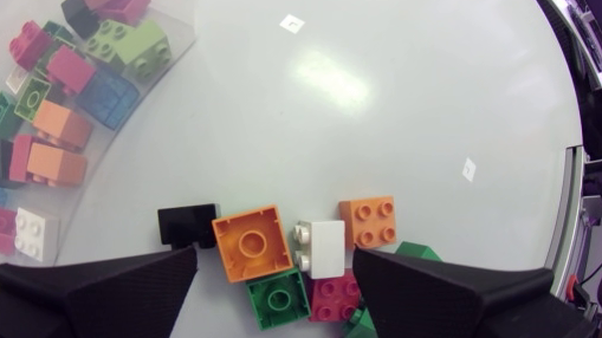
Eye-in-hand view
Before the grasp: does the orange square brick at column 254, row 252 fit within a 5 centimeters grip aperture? Yes.
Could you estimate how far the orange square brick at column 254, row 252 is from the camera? 12.5 centimeters.
